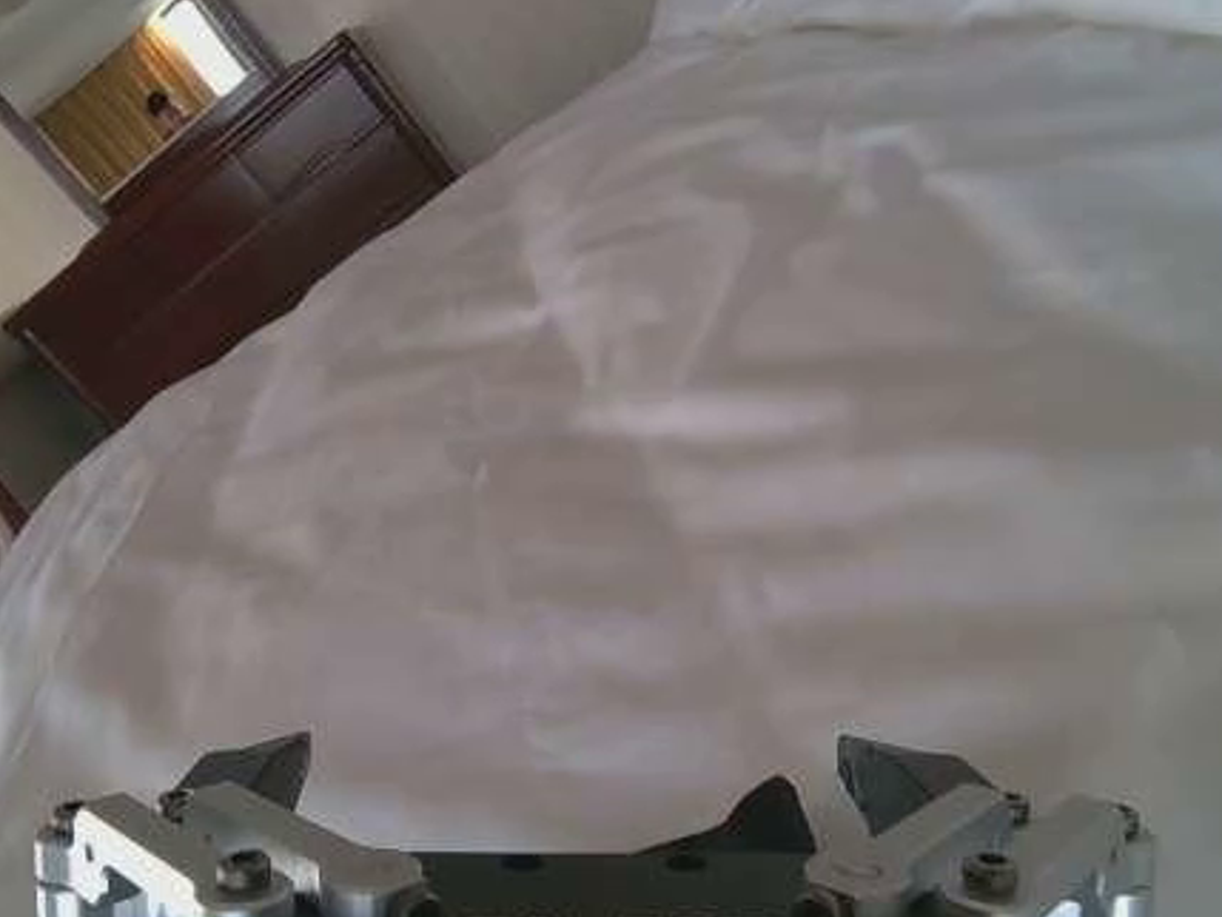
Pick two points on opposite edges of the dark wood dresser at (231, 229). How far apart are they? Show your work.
Real size ≈ 114.0 cm
Edge pixels: (55, 368), (395, 101)
Size in the image = √((395 - 55)² + (368 - 101)²) = 432 px
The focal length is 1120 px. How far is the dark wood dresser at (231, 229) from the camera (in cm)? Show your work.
Distance from the camera = focal length × real size / size in the image = 1120 × 114.0 / 432 = 295.6 cm
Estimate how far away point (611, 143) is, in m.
0.858
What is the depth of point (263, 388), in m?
1.013
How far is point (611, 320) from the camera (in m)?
0.552
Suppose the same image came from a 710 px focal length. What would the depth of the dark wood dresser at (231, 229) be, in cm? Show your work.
Distance from the camera = focal length × real size / size in the image = 710 × 114.0 / 432 = 187.4 cm
